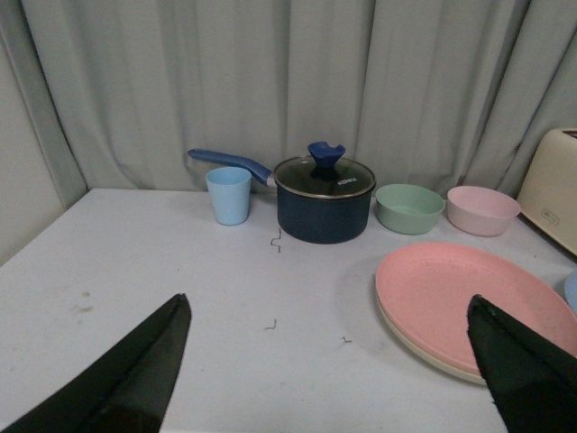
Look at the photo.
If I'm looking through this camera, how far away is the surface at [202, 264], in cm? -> I'd estimate 53 cm.
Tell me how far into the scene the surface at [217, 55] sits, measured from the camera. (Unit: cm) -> Estimated at 57 cm.
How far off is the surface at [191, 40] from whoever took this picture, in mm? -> I'd estimate 565 mm.
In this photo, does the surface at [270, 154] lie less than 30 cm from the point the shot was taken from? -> no
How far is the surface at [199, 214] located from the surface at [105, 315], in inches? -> The distance is about 10 in.
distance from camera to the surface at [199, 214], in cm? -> Close to 66 cm.
